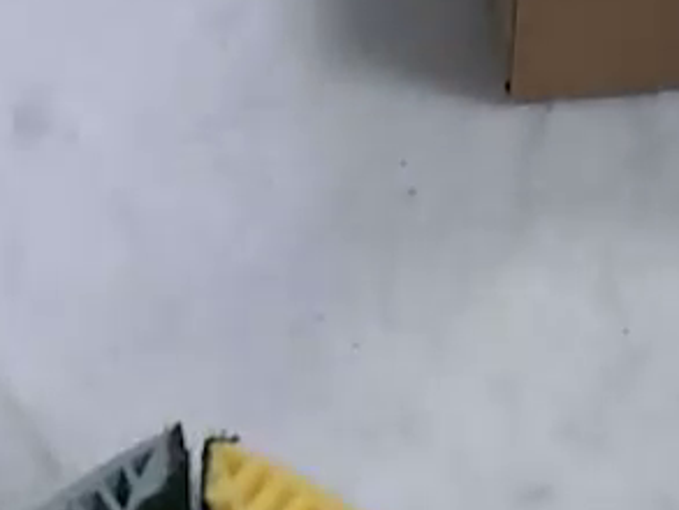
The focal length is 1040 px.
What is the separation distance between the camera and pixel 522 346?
0.193 m

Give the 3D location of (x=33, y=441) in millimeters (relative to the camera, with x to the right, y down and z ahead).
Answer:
(-56, 34, 189)

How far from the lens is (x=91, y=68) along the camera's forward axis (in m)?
0.231

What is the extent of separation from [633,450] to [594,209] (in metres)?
0.047

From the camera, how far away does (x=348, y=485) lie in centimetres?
18.2

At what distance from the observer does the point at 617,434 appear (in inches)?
7.25

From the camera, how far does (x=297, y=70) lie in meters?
0.225

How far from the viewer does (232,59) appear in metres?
0.228

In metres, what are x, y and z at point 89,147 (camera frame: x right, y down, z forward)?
(-0.054, -0.023, 0.220)

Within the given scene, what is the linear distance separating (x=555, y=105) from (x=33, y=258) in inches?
4.32

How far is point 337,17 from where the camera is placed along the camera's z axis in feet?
0.758

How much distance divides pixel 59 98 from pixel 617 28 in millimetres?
117

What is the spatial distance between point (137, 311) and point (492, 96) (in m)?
0.085

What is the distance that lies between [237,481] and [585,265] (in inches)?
3.85

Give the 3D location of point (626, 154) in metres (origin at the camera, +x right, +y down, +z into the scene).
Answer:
(0.056, -0.020, 0.209)

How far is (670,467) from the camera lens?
0.594 feet

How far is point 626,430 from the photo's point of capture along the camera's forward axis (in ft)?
0.605
